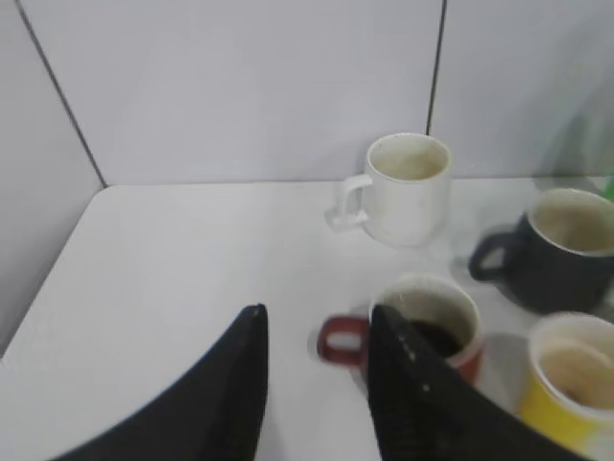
Q: Is the gripper to the left of the dark red ceramic cup at x=434, y=326 in the image? (Y/N)
A: Y
Q: What is the depth gap between the gripper fingertips and the dark red ceramic cup at x=434, y=326, along the approach direction only (mm)?
A: Around 212 millimeters forward.
